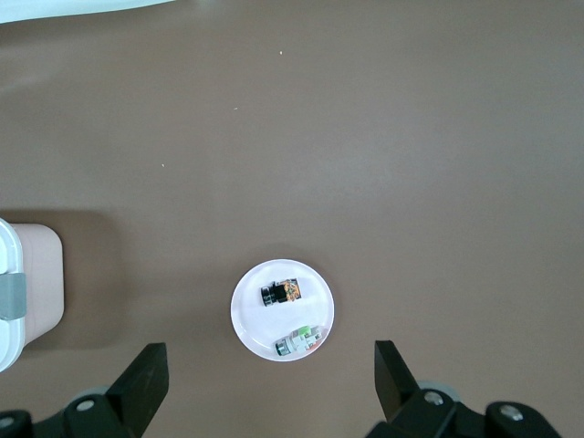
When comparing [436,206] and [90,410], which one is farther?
[436,206]

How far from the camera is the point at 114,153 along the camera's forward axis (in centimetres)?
64.3

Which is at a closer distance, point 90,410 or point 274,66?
point 90,410

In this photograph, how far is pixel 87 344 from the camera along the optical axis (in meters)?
0.65

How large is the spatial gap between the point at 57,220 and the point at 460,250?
741 millimetres

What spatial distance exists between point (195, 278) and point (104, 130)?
31.9cm

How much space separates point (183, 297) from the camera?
649 millimetres

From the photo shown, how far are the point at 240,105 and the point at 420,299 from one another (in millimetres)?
480

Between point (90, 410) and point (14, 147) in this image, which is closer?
point (90, 410)

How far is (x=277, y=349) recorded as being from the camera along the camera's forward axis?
24.56 inches

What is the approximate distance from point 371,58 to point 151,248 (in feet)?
1.73

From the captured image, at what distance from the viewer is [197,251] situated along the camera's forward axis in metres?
0.65

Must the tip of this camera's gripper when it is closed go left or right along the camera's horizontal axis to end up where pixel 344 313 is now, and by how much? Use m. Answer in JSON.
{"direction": "right", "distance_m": 0.103}

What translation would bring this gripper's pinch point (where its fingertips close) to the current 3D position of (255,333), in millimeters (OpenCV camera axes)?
(-60, 147, 479)

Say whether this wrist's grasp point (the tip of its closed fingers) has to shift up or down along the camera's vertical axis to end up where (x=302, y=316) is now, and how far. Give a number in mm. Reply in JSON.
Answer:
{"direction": "down", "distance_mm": 114}

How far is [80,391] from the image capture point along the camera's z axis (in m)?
0.66

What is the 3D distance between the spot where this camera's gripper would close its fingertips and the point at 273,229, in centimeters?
48.1

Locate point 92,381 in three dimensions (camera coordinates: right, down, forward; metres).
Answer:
(-0.377, 0.303, 0.655)

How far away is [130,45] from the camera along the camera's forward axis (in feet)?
2.09

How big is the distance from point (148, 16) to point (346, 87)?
0.38 metres

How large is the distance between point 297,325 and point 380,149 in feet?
1.15

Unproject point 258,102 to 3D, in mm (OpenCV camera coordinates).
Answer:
(-64, -213, 636)

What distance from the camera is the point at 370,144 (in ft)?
2.08

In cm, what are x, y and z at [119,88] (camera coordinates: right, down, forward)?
(-31.8, -24.2, 64.0)

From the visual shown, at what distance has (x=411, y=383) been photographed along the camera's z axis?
115 mm
